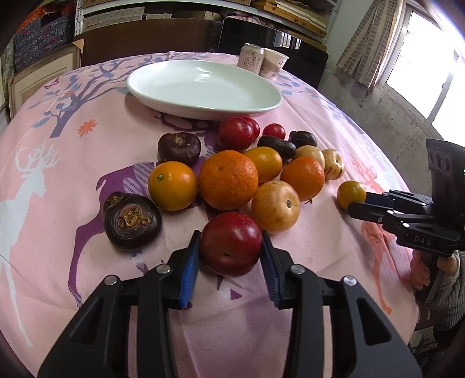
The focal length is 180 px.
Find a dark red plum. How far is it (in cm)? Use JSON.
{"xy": [230, 253], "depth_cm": 9.7}
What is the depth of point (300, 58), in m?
1.032
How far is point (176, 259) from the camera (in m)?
0.088
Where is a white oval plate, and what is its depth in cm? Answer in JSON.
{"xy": [203, 112], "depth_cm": 17.8}
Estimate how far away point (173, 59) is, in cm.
38.4
